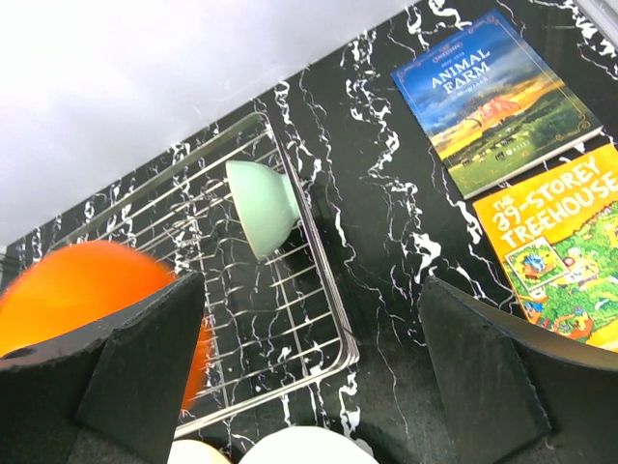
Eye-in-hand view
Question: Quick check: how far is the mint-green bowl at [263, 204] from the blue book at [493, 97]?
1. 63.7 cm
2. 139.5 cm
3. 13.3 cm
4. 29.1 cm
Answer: 4

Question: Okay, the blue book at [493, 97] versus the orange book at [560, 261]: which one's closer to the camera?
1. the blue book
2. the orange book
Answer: 2

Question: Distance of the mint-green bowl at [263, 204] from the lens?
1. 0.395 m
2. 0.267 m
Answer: 1

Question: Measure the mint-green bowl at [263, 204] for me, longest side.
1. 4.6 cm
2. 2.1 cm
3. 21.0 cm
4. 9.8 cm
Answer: 4

